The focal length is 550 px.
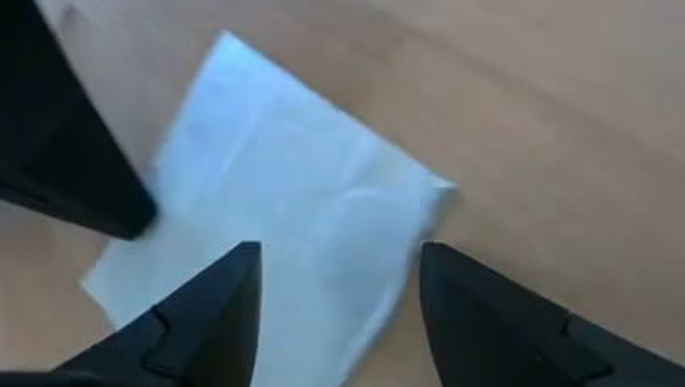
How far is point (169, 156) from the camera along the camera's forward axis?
0.469 feet

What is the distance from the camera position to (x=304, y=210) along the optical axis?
0.121 m

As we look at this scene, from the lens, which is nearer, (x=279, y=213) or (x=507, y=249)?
(x=507, y=249)

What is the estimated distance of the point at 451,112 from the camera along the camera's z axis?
4.17 inches

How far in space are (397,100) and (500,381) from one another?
57 millimetres

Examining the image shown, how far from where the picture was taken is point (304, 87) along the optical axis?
0.402ft

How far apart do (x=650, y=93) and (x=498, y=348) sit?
48 millimetres

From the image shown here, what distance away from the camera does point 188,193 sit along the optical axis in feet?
0.455

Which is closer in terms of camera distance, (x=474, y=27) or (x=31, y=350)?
(x=474, y=27)

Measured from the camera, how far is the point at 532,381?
7.0 cm

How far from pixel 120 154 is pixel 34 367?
0.269 feet

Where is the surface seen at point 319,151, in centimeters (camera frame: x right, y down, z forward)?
(-0.5, -0.9, 12.0)

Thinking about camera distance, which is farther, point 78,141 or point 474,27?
point 78,141

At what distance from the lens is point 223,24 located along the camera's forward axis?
136 millimetres

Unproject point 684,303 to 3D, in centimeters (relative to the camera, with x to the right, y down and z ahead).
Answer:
(5.1, 1.6, 8.7)

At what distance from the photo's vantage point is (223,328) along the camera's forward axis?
0.237ft

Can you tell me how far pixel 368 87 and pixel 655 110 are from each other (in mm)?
51

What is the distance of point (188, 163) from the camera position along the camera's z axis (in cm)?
13.9

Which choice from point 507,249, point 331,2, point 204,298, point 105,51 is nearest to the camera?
point 204,298

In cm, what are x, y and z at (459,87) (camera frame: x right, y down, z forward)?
(2.2, -2.0, 10.5)

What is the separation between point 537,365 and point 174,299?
0.158ft

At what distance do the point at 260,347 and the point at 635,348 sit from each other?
0.078 meters

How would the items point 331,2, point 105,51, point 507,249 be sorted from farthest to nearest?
point 105,51 > point 331,2 > point 507,249
